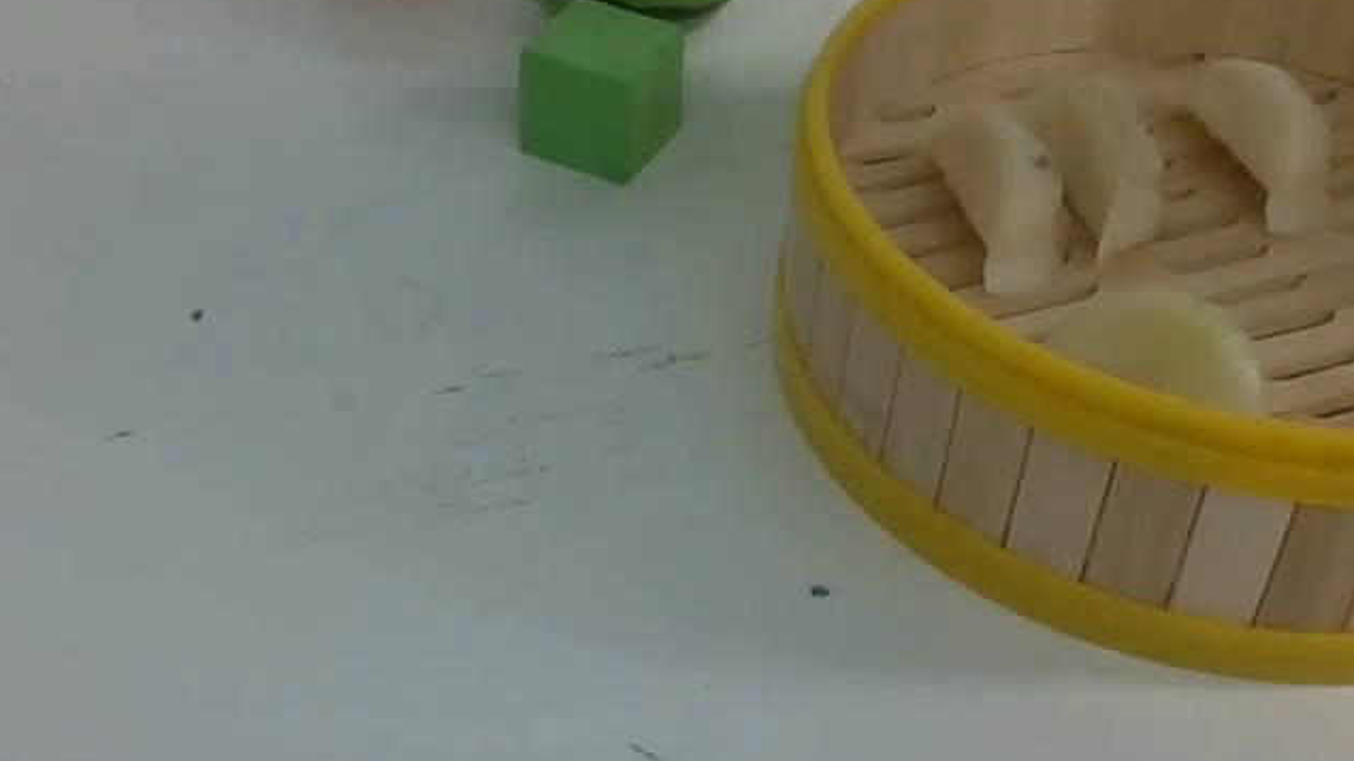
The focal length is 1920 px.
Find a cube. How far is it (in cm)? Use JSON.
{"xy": [602, 60], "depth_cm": 52.7}
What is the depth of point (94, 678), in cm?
40.1
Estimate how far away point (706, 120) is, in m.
0.569
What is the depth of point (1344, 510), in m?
0.378
